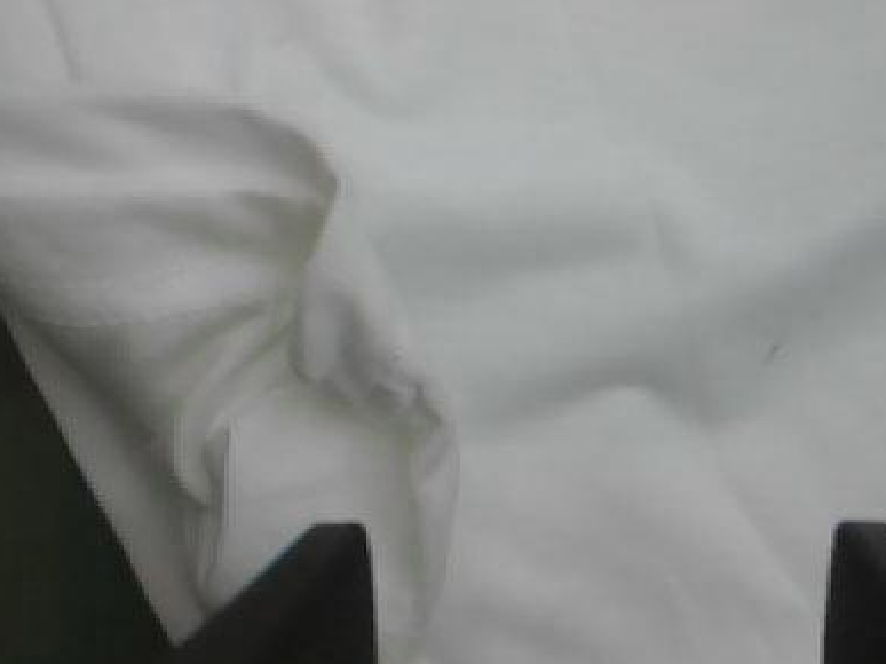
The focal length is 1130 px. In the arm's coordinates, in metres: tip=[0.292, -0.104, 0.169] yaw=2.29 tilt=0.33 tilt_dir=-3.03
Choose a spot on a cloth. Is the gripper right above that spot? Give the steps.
Cloth: pixel (580, 202)
Going straight down, the gripper lands at: (517, 436)
Offset right in the picture: about 0.013 m
Offset up in the picture: about 0.042 m
Picture right, in the arm's axes = (cos(yaw), sin(yaw)) = (cos(2.29), sin(2.29)) = (-0.659, 0.752)
Picture up, in the arm's axes = (-sin(yaw), cos(yaw)) = (-0.752, -0.659)
Move = offset right * picture right + offset up * picture up = 0.013 * (-0.659, 0.752) + 0.042 * (-0.752, -0.659) = (-0.040, -0.018) m
Goal = tip + move = (0.292, -0.104) + (-0.040, -0.018) = (0.252, -0.122) m
Length of the move = sqrt((-0.040)^2 + (-0.018)^2) = 0.044 m
Lined up (within 0.02 m)? 0.044 >= 0.02, so no
